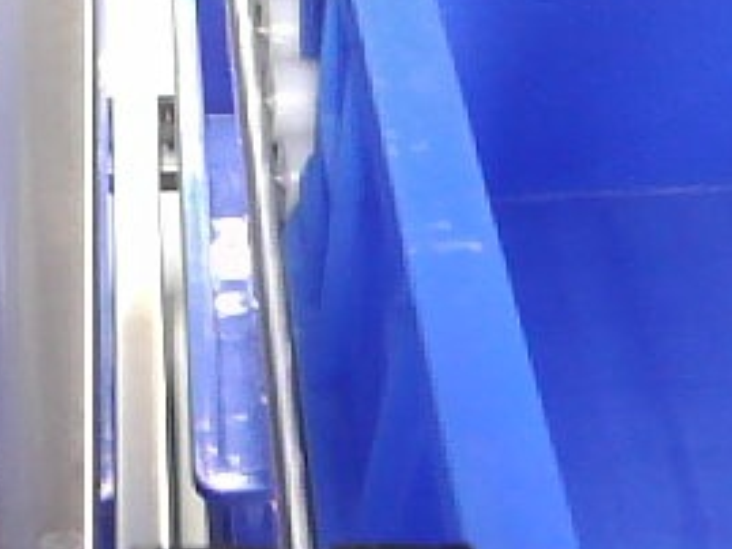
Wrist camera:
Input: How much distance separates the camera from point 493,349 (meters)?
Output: 0.198 meters.
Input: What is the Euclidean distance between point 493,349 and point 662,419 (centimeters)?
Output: Somewhere around 20.2 centimeters.
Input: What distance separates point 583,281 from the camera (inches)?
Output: 16.3 inches or so.
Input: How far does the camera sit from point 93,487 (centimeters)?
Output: Maybe 31.5 centimeters.
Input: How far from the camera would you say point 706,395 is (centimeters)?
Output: I'd estimate 39.2 centimeters.
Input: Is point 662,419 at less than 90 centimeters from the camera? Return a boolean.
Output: True
